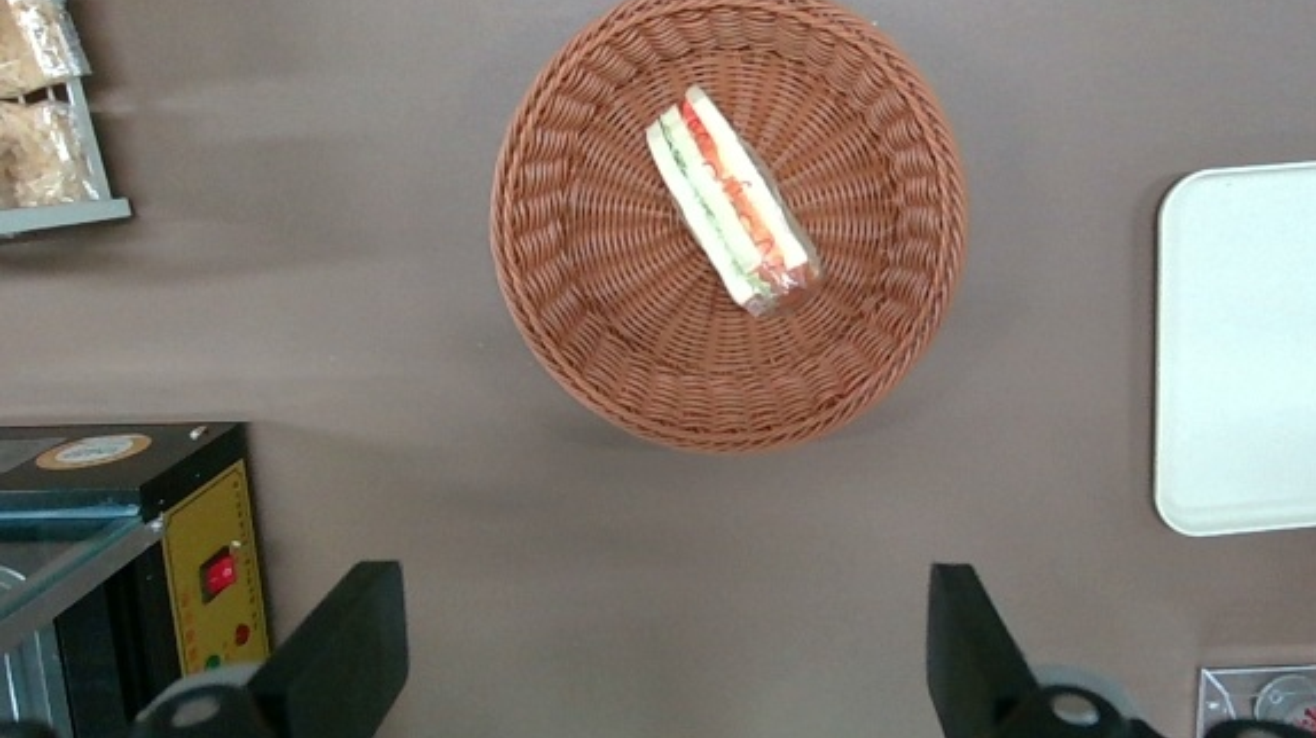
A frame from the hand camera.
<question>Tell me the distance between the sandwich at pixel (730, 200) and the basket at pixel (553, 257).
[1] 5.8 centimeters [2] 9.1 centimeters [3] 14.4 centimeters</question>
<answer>3</answer>
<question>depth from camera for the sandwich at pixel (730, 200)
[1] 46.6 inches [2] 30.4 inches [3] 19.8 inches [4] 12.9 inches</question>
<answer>3</answer>
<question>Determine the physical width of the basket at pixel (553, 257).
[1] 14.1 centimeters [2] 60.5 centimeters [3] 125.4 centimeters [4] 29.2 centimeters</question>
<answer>4</answer>
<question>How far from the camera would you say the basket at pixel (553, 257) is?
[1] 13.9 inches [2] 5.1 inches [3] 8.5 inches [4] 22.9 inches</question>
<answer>4</answer>
